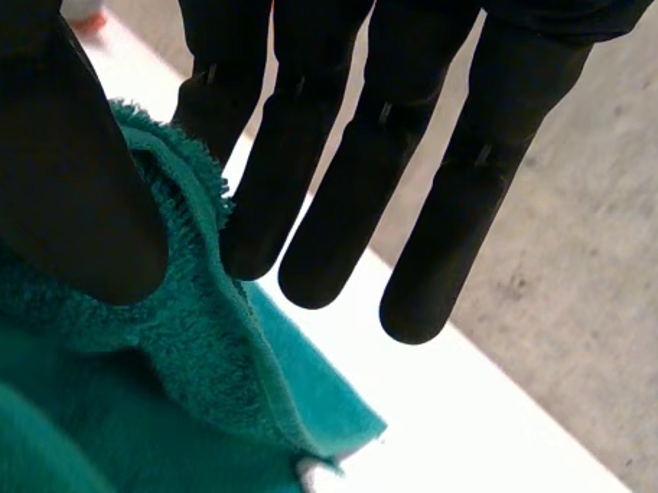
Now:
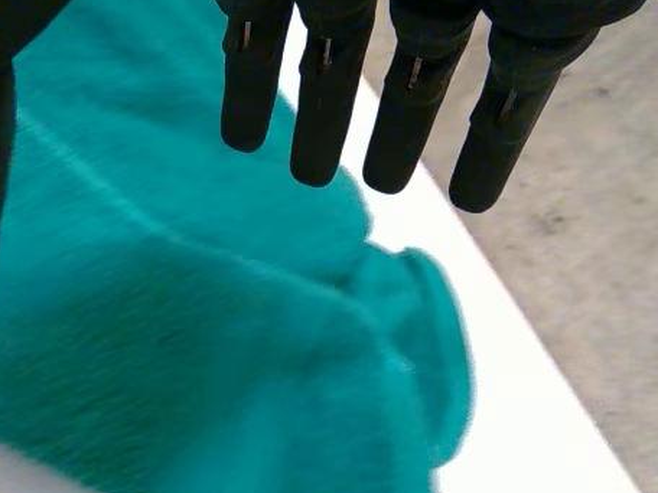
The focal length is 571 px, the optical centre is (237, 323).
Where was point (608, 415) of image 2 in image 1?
[626, 466]
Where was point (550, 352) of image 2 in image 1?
[550, 412]
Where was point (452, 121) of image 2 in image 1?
[395, 210]
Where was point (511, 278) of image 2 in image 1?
[492, 348]
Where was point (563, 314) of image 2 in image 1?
[553, 373]
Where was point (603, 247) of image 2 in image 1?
[573, 301]
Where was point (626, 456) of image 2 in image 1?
out of view
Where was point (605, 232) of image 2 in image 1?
[570, 288]
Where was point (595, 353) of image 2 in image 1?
[595, 405]
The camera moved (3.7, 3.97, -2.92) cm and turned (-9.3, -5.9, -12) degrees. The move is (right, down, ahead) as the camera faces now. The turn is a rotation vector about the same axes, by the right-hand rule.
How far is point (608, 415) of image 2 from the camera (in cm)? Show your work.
Match in image 1: (626, 466)
Lens distortion: small
Corrected for the turn = (626, 466) rotated by (9.3, 5.9, 12) degrees = (669, 464)
Disparity in x = 669 − 608 = 61 px
Pixels from centre = 669 − 237 = 432 px
Depth = (focal length × move right − pixels from centre × move ahead) ÷ disparity = (571 × 3.7 − 432 × (-2.92)) ÷ 61 = (2112.7 − (-1261.44)) ÷ 61 = 3374.14 ÷ 61 = 55.3 cm
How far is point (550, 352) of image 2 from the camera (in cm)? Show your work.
Match in image 1: (550, 412)
Lens distortion: small
Corrected for the turn = (550, 412) rotated by (9.3, 5.9, 12) degrees = (606, 394)
Disparity in x = 606 − 550 = 56 px
Pixels from centre = 606 − 237 = 369 px
Depth = (focal length × move right − pixels from centre × move ahead) ÷ disparity = (571 × 3.7 − 369 × (-2.92)) ÷ 56 = (2112.7 − (-1077.48)) ÷ 56 = 3190.18 ÷ 56 = 57.0 cm
